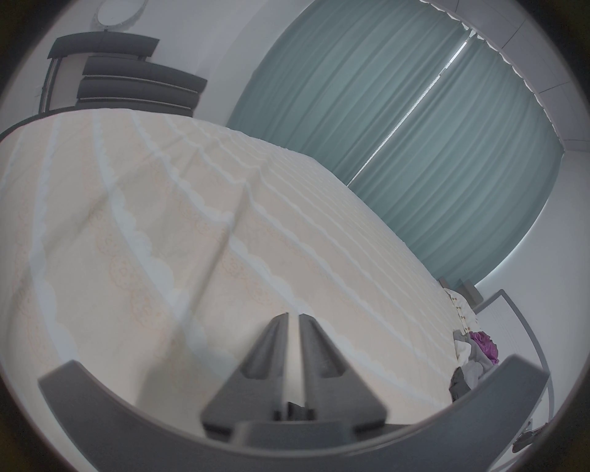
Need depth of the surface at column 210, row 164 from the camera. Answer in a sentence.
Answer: The estimated depth of the surface at column 210, row 164 from the camera is 8.6 inches.
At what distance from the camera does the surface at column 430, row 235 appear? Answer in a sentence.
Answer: In camera coordinates, the surface at column 430, row 235 has a depth of 46.5 inches.
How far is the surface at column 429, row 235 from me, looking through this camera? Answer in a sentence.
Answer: The camera depth at the surface at column 429, row 235 is 46.6 inches.
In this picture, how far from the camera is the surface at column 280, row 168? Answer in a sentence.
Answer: The surface at column 280, row 168 sits 16.3 inches from the camera.
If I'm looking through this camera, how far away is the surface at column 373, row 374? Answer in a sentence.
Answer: In this image, the depth of the surface at column 373, row 374 is roughly 4.8 inches.
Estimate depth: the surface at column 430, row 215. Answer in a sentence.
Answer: The surface at column 430, row 215 appears at a camera distance of 44.7 inches.
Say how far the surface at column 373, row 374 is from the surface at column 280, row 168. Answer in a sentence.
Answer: The 3D distance between the surface at column 373, row 374 and the surface at column 280, row 168 comes to 17.9 inches.
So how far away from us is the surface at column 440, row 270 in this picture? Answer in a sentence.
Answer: As far as I can tell, the surface at column 440, row 270 is 48.3 inches from the camera.
